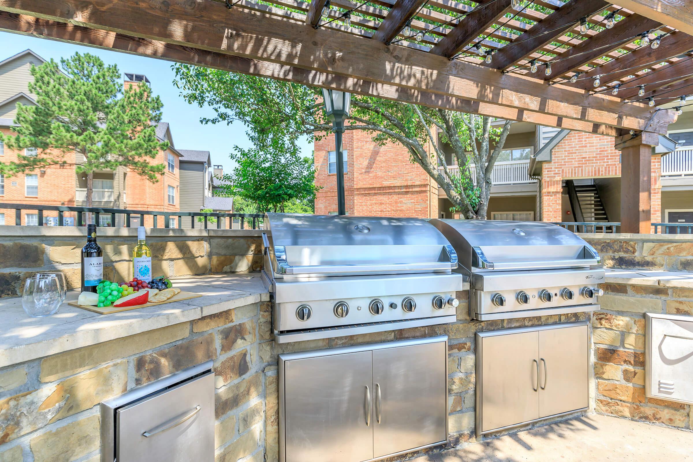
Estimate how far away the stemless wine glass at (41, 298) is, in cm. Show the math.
Endpoints: (41, 275), (41, 316)
True span ≈ 15.1 cm
Span in the image = 316 − 275 = 41 px
Focal length ≈ 330 px
Distance = focal length × true span ÷ span in the image = 330 × 15.1 ÷ 41 = 121.5 cm
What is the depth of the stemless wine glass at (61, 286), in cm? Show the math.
Endpoints: (39, 273), (63, 300)
True span ≈ 14.5 cm
Span in the image = √((63 − 39)² + (300 − 273)²) = 36 px
Distance = focal length × true span ÷ span in the image = 330 × 14.5 ÷ 36 = 132.9 cm
